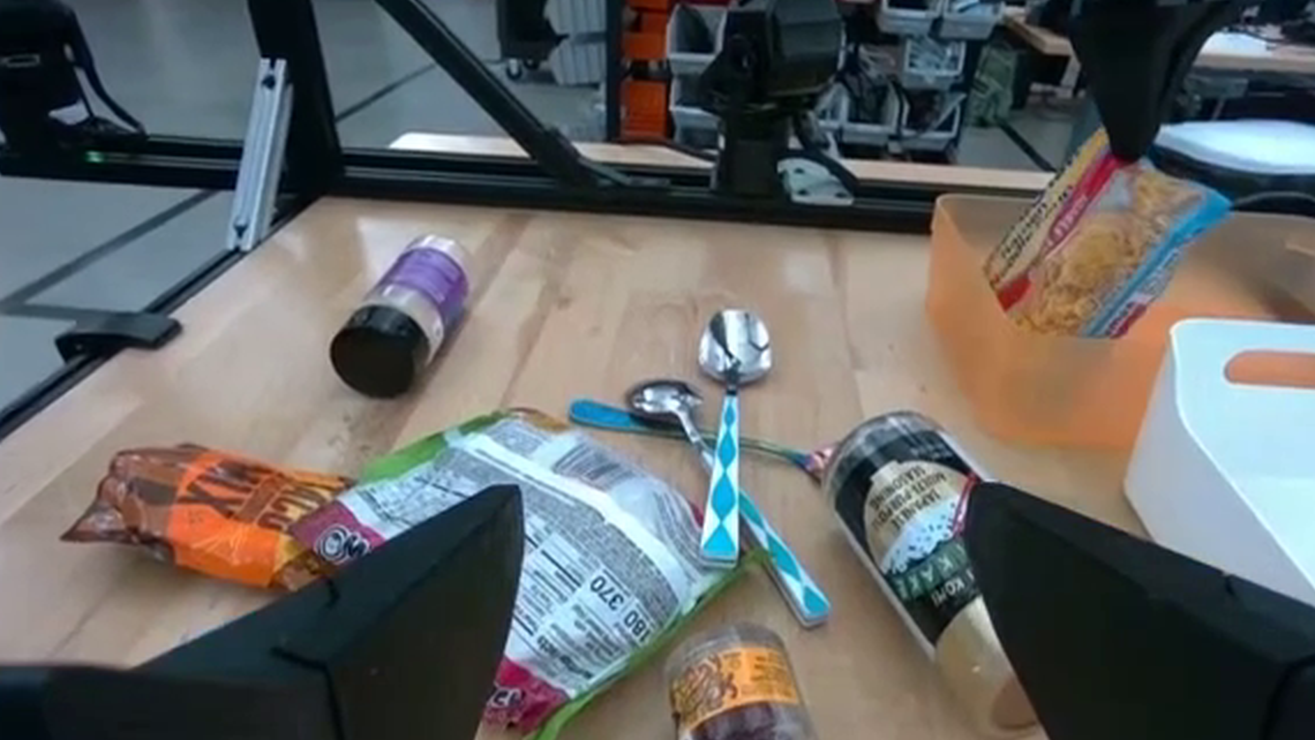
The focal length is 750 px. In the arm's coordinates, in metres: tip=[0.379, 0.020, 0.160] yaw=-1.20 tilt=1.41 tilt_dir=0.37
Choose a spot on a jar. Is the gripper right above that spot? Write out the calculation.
Jar: pixel (746, 734)
Spot straight below the gripper: below the picture
Gap right in the picture ≈ 0.013 m
Gap up in the picture ≈ 0.045 m
Picture right, in the arm's axes = (cos(yaw), sin(yaw)) = (cos(-1.20), sin(-1.20)) = (0.362, -0.932)
Picture up, in the arm's axes = (-sin(yaw), cos(yaw)) = (0.932, 0.362)
Move = gap right × picture right + gap up × picture up = 0.013 × (0.362, -0.932) + 0.045 × (0.932, 0.362) = (0.047, 0.004) m
Target = tip + move = (0.379, 0.020) + (0.047, 0.004) = (0.426, 0.024) m
Length of the move = √(0.047² + 0.004²) = 0.047 m
Lined up (within 0.02 m)? 0.047 ≥ 0.02, so no
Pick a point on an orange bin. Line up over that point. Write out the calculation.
Orange bin: pixel (1053, 388)
Spot straight below the gripper: below the picture
Gap right in the picture ≈ 0.175 m
Gap up in the picture ≈ 0.225 m
Picture right, in the arm's axes = (cos(yaw), sin(yaw)) = (cos(-1.20), sin(-1.20)) = (0.362, -0.932)
Picture up, in the arm's axes = (-sin(yaw), cos(yaw)) = (0.932, 0.362)
Move = gap right × picture right + gap up × picture up = 0.175 × (0.362, -0.932) + 0.225 × (0.932, 0.362) = (0.273, -0.082) m
Target = tip + move = (0.379, 0.020) + (0.273, -0.082) = (0.652, -0.062) m
Length of the move = √(0.273² + (-0.082)²) = 0.285 m
Already lined up (within 0.02 m)? 0.285 ≥ 0.02, so no
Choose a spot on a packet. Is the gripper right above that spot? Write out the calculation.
Packet: pixel (1078, 266)
Spot straight below the gripper: below the picture
Gap right in the picture ≈ 0.197 m
Gap up in the picture ≈ 0.271 m
Picture right, in the arm's axes = (cos(yaw), sin(yaw)) = (cos(-1.20), sin(-1.20)) = (0.362, -0.932)
Picture up, in the arm's axes = (-sin(yaw), cos(yaw)) = (0.932, 0.362)
Move = gap right × picture right + gap up × picture up = 0.197 × (0.362, -0.932) + 0.271 × (0.932, 0.362) = (0.324, -0.086) m
Target = tip + move = (0.379, 0.020) + (0.324, -0.086) = (0.703, -0.066) m
Length of the move = √(0.324² + (-0.086)²) = 0.335 m
Lined up (within 0.02 m)? 0.335 ≥ 0.02, so no
